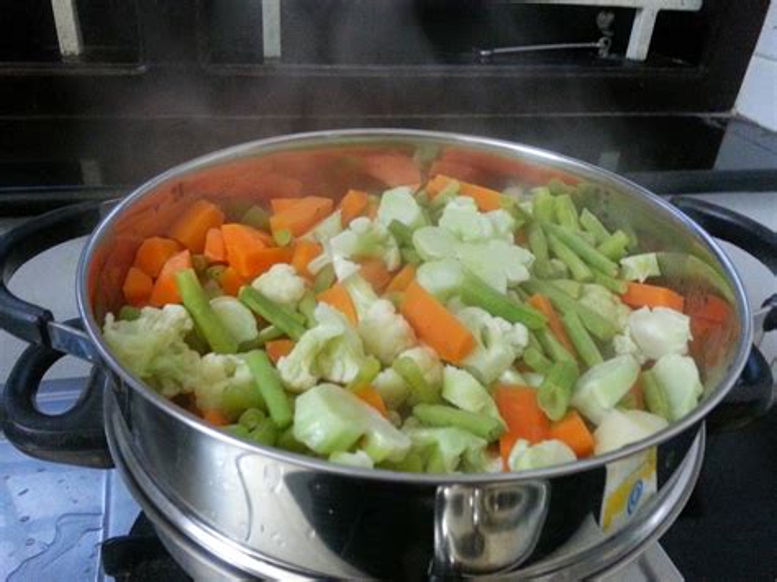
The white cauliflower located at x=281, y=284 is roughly 2 cm across.
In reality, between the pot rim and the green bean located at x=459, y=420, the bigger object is the pot rim.
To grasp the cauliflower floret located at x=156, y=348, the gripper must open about 4 cm.
